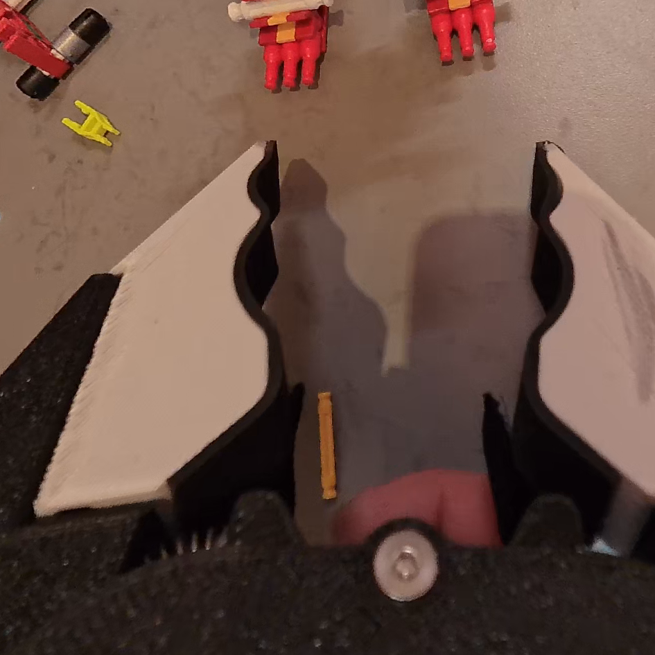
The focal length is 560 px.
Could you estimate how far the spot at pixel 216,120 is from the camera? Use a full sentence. In camera coordinates, the spot at pixel 216,120 has a depth of 18.0 centimeters.
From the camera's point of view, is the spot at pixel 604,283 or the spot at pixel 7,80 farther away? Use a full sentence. For the spot at pixel 7,80 versus the spot at pixel 604,283, the deeper object is the spot at pixel 7,80.
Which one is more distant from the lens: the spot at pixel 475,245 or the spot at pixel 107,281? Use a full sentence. Between the spot at pixel 475,245 and the spot at pixel 107,281, the object deeper in the scene is the spot at pixel 475,245.
